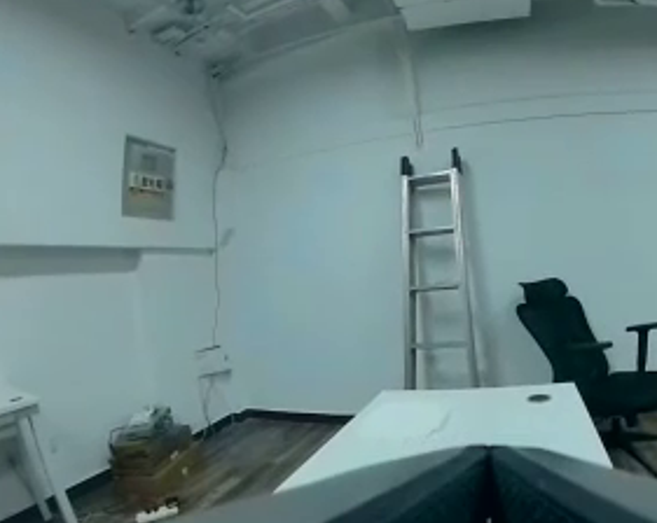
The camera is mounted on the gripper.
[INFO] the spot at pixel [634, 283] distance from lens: 148.1cm.
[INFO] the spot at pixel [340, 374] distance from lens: 240.2cm.
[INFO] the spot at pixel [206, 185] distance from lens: 280.4cm.
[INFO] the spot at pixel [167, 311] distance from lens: 248.1cm.
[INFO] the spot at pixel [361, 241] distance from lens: 231.5cm.
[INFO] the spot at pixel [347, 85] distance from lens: 239.7cm.
